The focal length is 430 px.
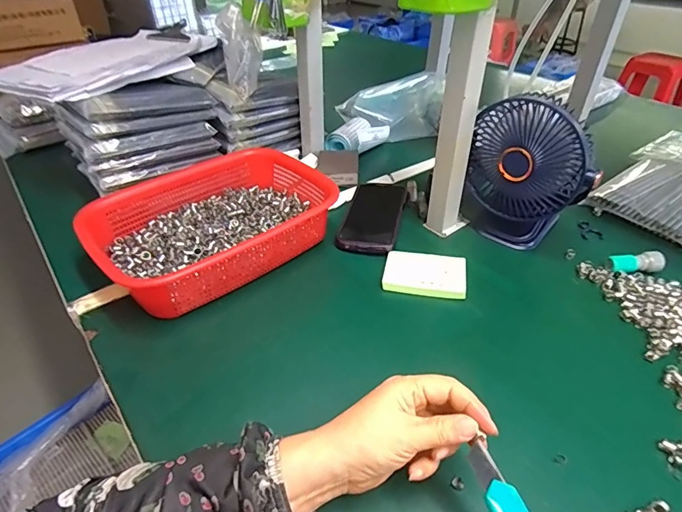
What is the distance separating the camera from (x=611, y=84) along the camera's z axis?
3.353 ft

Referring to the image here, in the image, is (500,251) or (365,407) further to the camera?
(500,251)

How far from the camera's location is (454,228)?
0.611 metres

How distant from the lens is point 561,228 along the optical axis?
2.025 feet

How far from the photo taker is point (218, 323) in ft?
1.535

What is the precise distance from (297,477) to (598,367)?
32.4cm

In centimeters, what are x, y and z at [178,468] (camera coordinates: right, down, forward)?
(-10.8, 14.1, 28.7)

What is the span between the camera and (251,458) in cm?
28.0

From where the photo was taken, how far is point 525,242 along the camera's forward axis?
0.580m

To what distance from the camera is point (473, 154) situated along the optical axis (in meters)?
0.557

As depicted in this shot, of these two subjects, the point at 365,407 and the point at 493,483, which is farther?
the point at 365,407

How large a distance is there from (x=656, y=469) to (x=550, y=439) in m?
0.080

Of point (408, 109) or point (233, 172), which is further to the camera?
point (408, 109)

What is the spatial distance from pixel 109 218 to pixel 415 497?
47.3 cm

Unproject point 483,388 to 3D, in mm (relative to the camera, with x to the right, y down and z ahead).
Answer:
(135, 126, 410)

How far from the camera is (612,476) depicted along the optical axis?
0.343 meters

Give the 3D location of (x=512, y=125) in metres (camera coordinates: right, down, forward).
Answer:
(0.209, -0.159, 0.526)

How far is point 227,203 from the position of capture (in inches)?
23.85

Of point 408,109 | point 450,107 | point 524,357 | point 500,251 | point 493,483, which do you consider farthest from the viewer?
point 408,109

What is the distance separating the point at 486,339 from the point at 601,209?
0.342 metres

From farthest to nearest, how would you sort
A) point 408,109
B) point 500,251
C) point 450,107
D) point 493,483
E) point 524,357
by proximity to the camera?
point 408,109 > point 500,251 > point 450,107 > point 524,357 > point 493,483

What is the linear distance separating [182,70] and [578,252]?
2.144 feet

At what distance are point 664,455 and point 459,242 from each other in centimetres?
31.5
